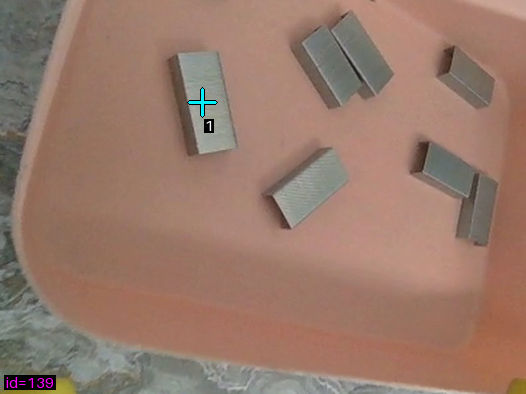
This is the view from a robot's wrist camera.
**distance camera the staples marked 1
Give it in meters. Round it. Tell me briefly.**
0.14 m from the camera.

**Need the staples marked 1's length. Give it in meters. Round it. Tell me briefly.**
It measures roughly 0.03 m.

